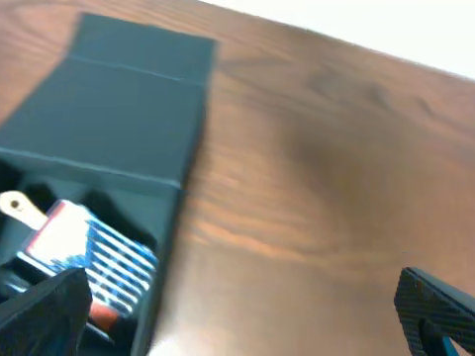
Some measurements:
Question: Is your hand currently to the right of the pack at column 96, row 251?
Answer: Yes

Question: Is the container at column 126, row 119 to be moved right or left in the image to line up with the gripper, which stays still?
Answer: right

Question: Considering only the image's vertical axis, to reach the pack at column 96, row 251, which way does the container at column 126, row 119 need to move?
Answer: down

